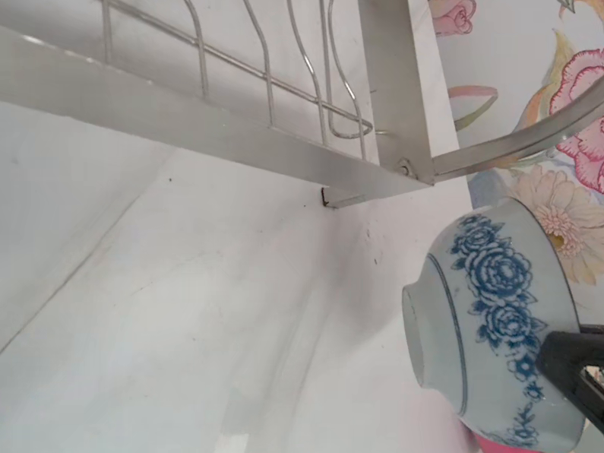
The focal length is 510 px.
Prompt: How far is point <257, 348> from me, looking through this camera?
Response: 240 millimetres.

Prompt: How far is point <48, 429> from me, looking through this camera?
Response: 156 millimetres.

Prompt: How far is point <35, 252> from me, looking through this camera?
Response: 160 millimetres.

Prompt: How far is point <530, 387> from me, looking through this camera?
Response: 217 millimetres.

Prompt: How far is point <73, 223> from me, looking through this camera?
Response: 172 millimetres.

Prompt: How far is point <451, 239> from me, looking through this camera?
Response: 248 millimetres.

